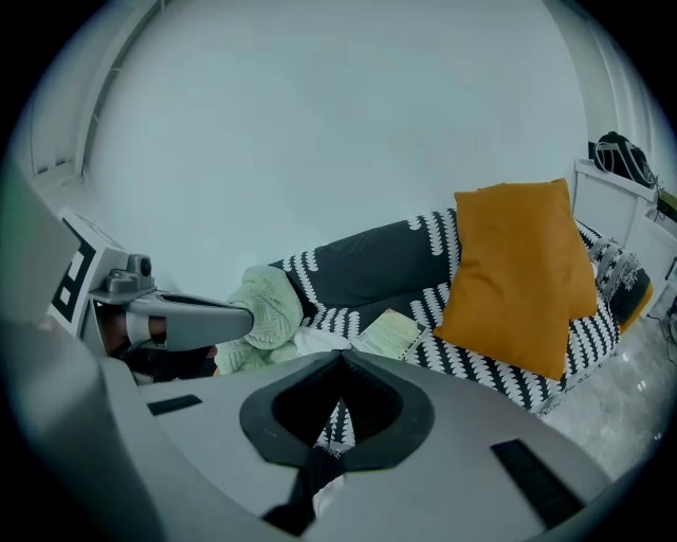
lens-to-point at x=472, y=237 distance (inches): 15.2
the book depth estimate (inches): 19.9
